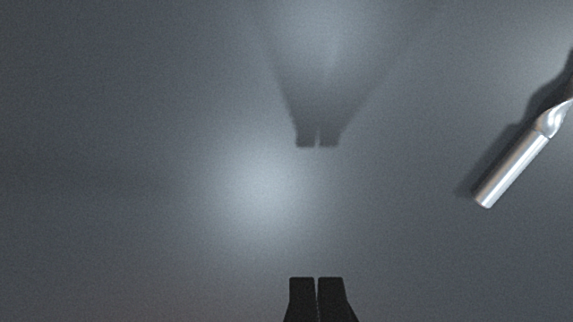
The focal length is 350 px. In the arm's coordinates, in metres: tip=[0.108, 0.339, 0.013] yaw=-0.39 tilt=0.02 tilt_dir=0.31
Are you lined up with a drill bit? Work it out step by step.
Drill bit: pixel (523, 151)
Spot straight below the gripper: (304, 199)
Error right in the picture ≈ 0.092 m
Error up in the picture ≈ 0.027 m
Picture right, in the arm's axes = (cos(yaw), sin(yaw)) = (cos(-0.39), sin(-0.39)) = (0.925, -0.380)
Picture up, in the arm's axes = (-sin(yaw), cos(yaw)) = (0.380, 0.925)
Move = error right * picture right + error up * picture up = 0.092 * (0.925, -0.380) + 0.027 * (0.380, 0.925) = (0.095, -0.010) m
New position = tip + move = (0.108, 0.339) + (0.095, -0.010) = (0.203, 0.329) m
Distance to move = sqrt(0.095^2 + (-0.010)^2) = 0.096 m
Lined up (within 0.02 m)? 0.096 >= 0.02, so no
